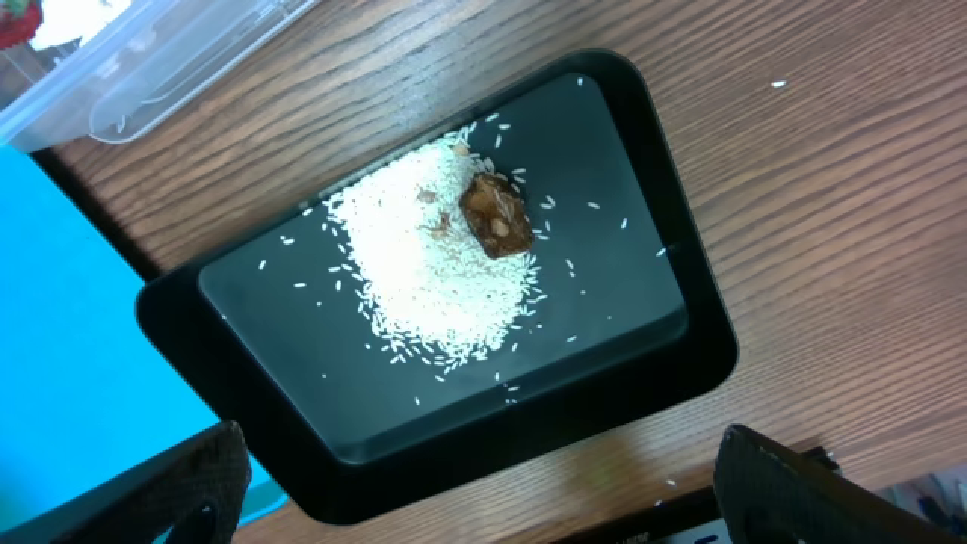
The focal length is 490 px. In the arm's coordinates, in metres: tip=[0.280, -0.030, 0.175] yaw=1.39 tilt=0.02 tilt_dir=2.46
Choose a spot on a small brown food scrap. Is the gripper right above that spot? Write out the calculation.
Small brown food scrap: at (491, 204)
Spot straight below the gripper: (478, 211)
Offset right in the picture ≈ 0.007 m
Offset up in the picture ≈ 0.002 m
Picture right, in the arm's axes = (cos(yaw), sin(yaw)) = (cos(1.39), sin(1.39)) = (0.180, 0.984)
Picture up, in the arm's axes = (-sin(yaw), cos(yaw)) = (-0.984, 0.180)
Move = offset right · picture right + offset up · picture up = 0.007 · (0.180, 0.984) + 0.002 · (-0.984, 0.180) = (-0.001, 0.007) m
Target = tip + move = (0.280, -0.030) + (-0.001, 0.007) = (0.279, -0.023) m
Distance to move = √((-0.001)² + 0.007²) = 0.007 m
Lined up (within 0.02 m)? 0.007 < 0.02, so yes
